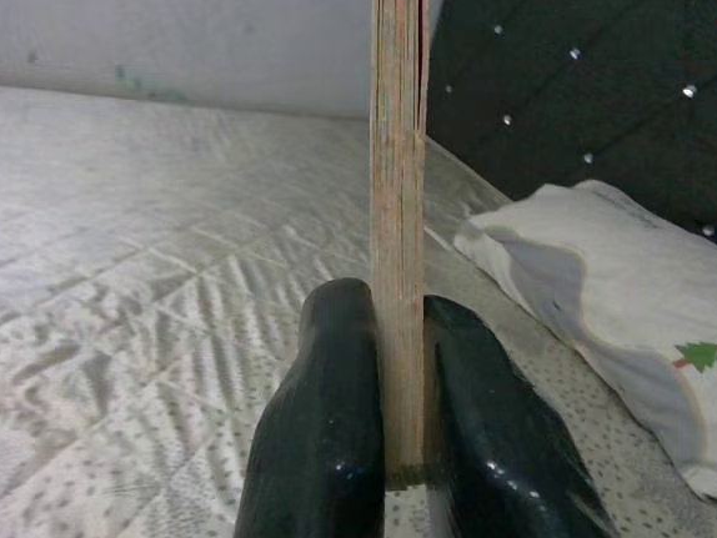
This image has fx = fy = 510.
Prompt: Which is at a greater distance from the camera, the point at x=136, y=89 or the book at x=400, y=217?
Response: Farther: the point at x=136, y=89

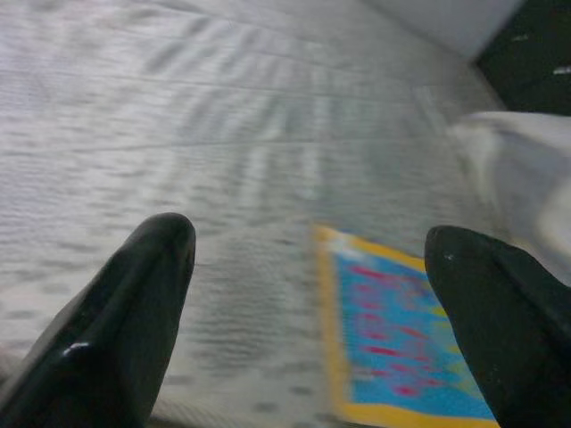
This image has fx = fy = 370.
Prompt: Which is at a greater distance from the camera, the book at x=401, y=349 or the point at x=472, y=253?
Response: Farther: the book at x=401, y=349

